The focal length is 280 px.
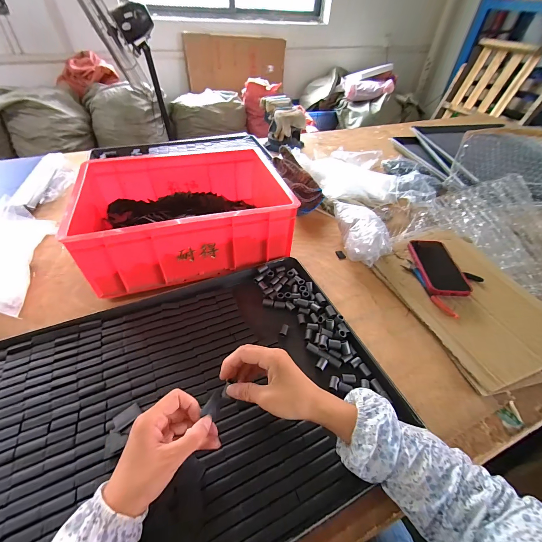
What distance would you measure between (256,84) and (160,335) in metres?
2.359

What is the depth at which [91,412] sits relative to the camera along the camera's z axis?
1.223 ft

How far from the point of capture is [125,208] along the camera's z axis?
2.136 feet

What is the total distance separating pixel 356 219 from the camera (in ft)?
2.078

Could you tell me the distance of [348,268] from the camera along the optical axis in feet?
2.011

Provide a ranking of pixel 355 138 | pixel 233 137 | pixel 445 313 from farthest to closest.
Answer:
pixel 355 138 → pixel 233 137 → pixel 445 313

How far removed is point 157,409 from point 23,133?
92.34 inches

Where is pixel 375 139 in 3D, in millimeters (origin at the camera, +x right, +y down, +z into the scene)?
(499, -625, 1314)

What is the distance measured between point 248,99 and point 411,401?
2.465 m

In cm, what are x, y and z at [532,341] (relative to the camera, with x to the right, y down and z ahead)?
(45.9, 12.3, 48.4)

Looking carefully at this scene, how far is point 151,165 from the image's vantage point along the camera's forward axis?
2.116 feet

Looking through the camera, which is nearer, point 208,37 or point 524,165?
point 524,165

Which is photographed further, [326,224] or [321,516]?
[326,224]

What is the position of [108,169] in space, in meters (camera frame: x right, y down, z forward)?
(-0.357, -0.222, 0.605)

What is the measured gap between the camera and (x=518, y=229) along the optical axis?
2.222 feet

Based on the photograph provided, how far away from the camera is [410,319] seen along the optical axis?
524 mm

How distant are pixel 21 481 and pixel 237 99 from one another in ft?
8.050

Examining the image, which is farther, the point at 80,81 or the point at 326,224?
the point at 80,81

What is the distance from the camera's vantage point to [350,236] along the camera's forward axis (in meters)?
0.613

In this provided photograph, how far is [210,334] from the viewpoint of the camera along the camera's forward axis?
0.469 m

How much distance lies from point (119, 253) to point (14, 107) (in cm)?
206.1

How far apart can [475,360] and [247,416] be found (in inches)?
14.90

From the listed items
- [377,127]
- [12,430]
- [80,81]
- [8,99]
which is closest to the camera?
[12,430]
